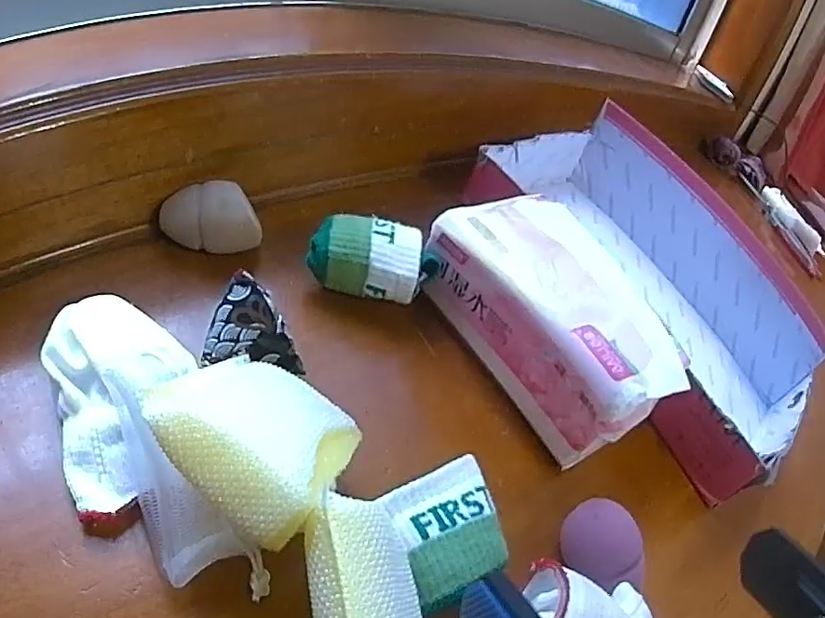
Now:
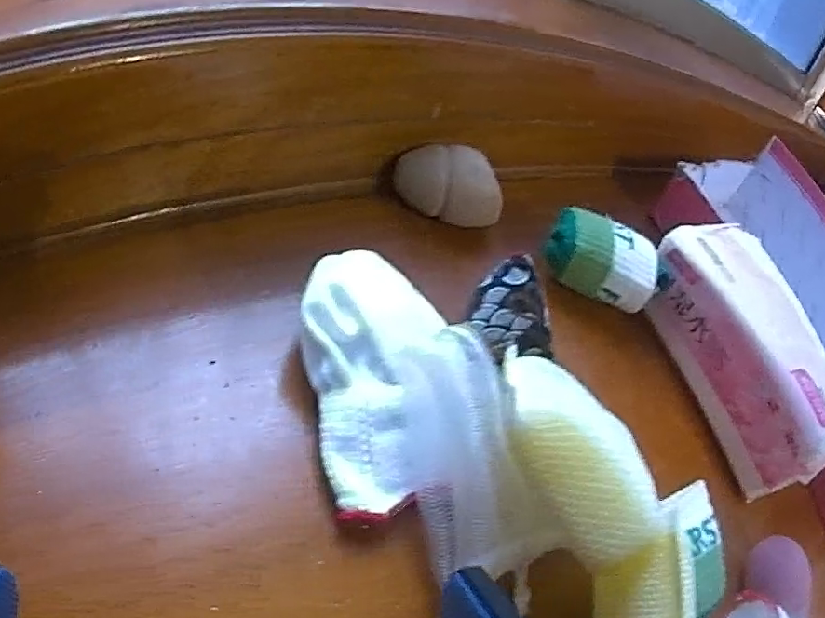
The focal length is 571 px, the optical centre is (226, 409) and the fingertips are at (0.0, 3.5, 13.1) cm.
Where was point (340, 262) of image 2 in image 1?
[76, 309]
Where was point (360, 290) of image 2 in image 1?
[87, 331]
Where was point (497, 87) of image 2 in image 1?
[257, 118]
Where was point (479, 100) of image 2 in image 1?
[240, 135]
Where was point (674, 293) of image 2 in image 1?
[450, 277]
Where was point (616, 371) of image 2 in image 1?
[389, 362]
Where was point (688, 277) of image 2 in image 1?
[459, 258]
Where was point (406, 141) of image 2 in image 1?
[171, 186]
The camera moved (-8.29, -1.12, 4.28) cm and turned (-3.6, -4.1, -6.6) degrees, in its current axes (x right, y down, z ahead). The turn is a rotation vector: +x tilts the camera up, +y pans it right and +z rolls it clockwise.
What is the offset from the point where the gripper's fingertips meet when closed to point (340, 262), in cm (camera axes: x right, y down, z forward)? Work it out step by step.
Same point in image 1: (76, 309)
Lens distortion: small
Without the rotation = (76, 309) rotated by (3.6, 4.1, 6.6) degrees = (132, 259)
Parallax in x = 132 - 340 = -208 px
Pixels from centre = 132 - 226 = -94 px
Depth = (focal length · move right - pixels from centre · move ahead) / parallax = (571 · (-8.29) - (-94) · 4.28) / (-208) = (-4733.59 - (-402.32)) / (-208) = -4331.27 / (-208) = 20.8 cm
Right of the camera ≈ 4.3 cm
Down from the camera ≈ -5.5 cm
Offset = (right, down, depth) - fingertips = (4.3, -5.5, 20.8) - (0.0, 3.5, 13.1) = (4.3, -9.0, 7.7) cm
Between the fingers? no
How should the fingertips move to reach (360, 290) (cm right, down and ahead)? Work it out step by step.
Same point in image 1: (87, 331)
Lens distortion: small
Without the rotation = (87, 331) rotated by (3.6, 4.1, 6.6) degrees = (140, 282)
Parallax in x = 140 - 360 = -220 px
Pixels from centre = 140 - 226 = -86 px
Depth = (focal length · move right - pixels from centre · move ahead) / parallax = (571 · (-8.29) - (-86) · 4.28) / (-220) = (-4733.59 - (-368.08)) / (-220) = -4365.51 / (-220) = 19.8 cm
Right of the camera ≈ 4.8 cm
Down from the camera ≈ -4.2 cm
Offset = (right, down, depth) - fingertips = (4.8, -4.2, 19.8) - (0.0, 3.5, 13.1) = (4.8, -7.7, 6.7) cm
Between the fingers? no
